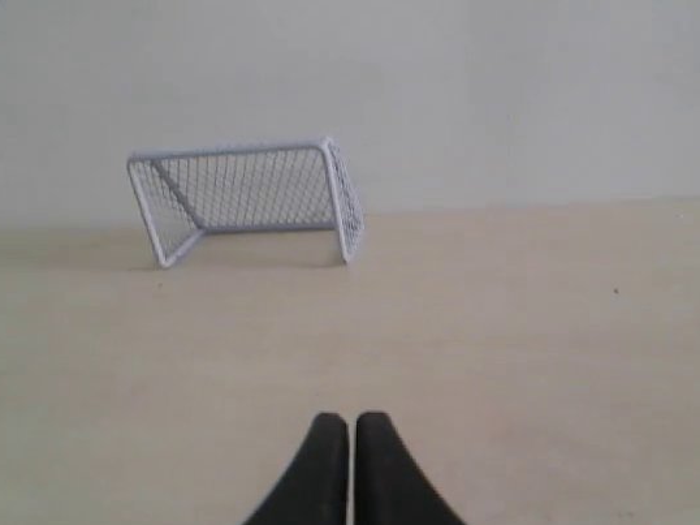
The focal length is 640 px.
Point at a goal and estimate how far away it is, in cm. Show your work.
Pixel: (269, 188)
Opposite edges: (141, 215), (357, 198)
Size in the image = sqrt((357 - 141)**2 + (215 - 198)**2) = 217 px
Real size ~ 21.8 cm
Depth = focal length * real size / size in the image = 640 * 21.8 / 217 = 64.3 cm
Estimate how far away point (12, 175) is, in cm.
79.1
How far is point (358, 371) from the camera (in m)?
0.465
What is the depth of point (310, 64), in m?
0.646
